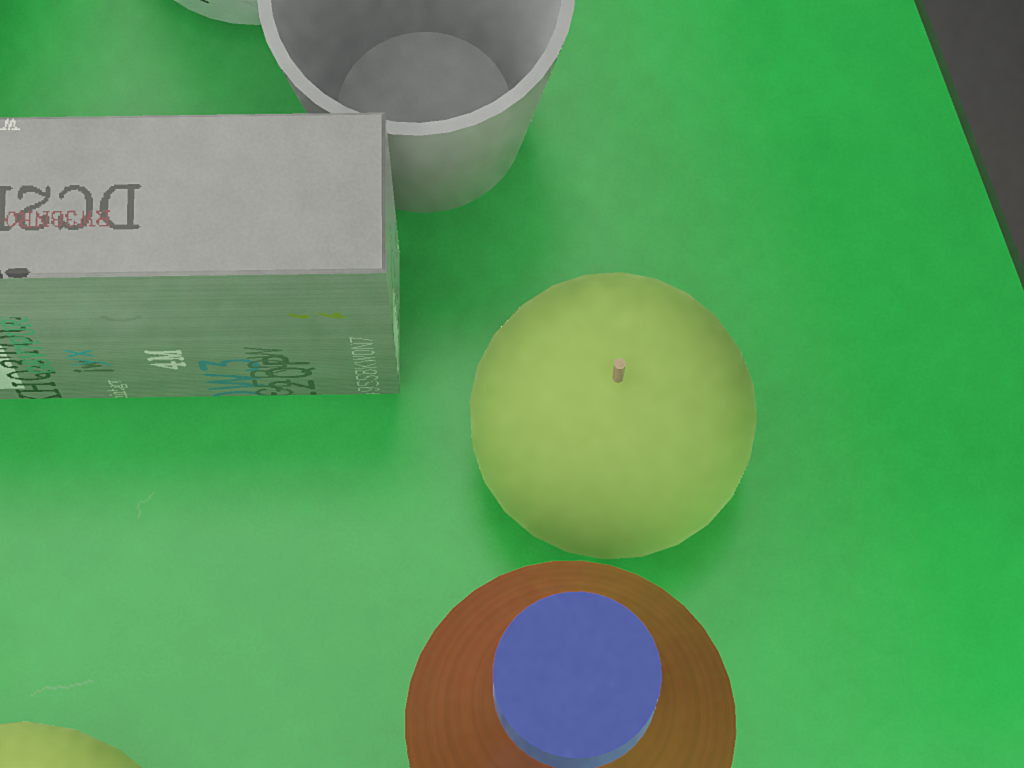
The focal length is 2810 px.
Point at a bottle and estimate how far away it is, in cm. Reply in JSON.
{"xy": [570, 677], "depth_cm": 49.9}
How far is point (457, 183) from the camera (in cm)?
67.0
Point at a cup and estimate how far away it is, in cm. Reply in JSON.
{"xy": [425, 80], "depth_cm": 70.1}
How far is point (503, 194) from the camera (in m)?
0.70
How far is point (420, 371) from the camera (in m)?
0.68
